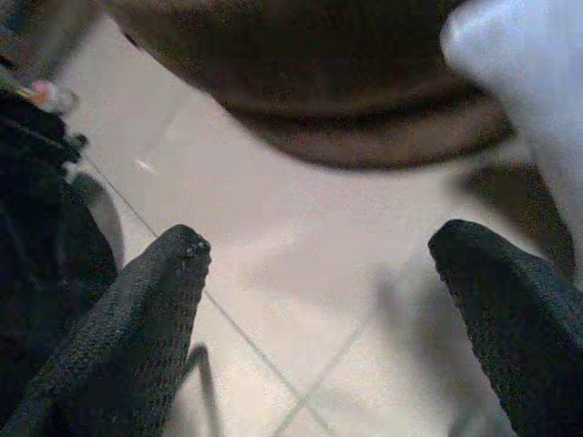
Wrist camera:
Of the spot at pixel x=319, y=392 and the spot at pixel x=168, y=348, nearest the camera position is the spot at pixel x=168, y=348.
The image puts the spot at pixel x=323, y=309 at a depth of 21.0 in.
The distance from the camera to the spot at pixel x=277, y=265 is 23.1 in.
